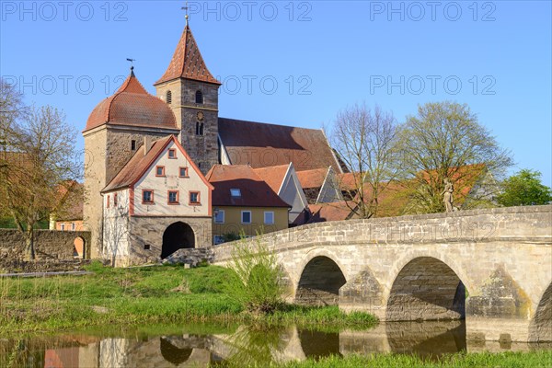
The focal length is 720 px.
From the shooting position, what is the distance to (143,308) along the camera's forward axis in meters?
24.8

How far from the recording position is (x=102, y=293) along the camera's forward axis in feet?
94.9

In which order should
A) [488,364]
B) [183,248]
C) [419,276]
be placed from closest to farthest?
[488,364] < [419,276] < [183,248]

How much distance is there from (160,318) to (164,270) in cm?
1164

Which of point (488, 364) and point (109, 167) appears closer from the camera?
point (488, 364)

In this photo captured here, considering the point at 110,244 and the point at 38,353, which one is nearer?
the point at 38,353

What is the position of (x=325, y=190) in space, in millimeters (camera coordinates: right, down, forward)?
(3791, 531, 55312)

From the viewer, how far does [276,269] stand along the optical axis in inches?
968

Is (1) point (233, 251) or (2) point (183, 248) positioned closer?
(1) point (233, 251)

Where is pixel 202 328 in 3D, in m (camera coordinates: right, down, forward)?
(-2.32, 4.60, 22.80)

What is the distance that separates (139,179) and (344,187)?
14.4 m

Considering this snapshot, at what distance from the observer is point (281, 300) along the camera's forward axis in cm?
2577

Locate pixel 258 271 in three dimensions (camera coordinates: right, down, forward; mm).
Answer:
(-576, 2975, 24312)

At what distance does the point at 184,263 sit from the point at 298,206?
56.4ft

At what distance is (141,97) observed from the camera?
159 ft

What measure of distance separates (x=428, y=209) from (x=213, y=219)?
14694mm

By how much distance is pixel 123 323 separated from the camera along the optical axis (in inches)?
915

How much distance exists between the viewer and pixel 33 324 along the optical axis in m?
21.7

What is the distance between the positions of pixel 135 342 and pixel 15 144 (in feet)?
34.7

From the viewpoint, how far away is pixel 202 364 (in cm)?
1727

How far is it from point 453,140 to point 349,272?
50.9 ft

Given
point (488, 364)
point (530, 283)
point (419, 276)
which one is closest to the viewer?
point (488, 364)

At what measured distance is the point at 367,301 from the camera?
953 inches
